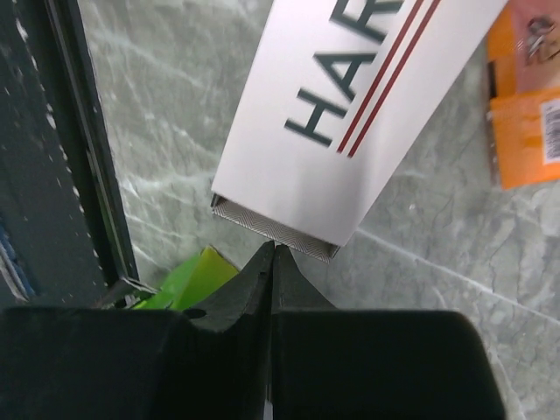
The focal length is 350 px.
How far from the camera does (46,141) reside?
0.17 metres

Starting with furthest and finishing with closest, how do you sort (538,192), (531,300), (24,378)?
(531,300), (538,192), (24,378)

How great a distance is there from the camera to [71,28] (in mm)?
143

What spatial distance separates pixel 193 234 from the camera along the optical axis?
0.19m

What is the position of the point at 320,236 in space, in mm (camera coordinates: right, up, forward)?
(13, -11, 131)

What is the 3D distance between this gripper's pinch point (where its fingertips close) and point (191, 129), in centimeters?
6.6

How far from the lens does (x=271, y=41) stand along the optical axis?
0.326 feet

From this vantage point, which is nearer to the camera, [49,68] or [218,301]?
[218,301]

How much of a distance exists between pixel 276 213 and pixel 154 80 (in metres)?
0.08

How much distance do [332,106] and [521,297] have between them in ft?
0.47

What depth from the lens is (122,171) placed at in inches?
6.83

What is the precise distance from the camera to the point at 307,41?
9.8cm

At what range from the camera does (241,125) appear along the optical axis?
0.372 ft

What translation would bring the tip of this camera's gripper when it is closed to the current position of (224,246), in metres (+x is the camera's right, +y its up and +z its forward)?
(-0.028, -0.002, 0.037)

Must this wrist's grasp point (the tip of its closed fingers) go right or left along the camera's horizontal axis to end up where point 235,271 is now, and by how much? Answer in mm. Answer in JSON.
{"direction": "left", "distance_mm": 23}

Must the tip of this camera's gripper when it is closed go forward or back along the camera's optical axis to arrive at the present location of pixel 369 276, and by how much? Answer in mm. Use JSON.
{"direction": "forward", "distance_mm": 31}

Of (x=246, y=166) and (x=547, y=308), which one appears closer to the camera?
(x=246, y=166)

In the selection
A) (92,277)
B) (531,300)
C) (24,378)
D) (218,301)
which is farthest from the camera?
(92,277)

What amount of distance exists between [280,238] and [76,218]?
0.419ft

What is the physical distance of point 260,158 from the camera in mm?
118

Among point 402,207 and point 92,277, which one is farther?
point 92,277

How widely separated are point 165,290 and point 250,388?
11.6cm

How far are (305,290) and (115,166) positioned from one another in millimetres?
129

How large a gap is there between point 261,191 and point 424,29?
0.07 meters

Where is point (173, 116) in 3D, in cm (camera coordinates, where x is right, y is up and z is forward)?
(-5.1, 4.1, 15.4)

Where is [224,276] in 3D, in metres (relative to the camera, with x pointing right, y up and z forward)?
(-0.033, -0.036, 0.182)

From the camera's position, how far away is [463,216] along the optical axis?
6.10 inches
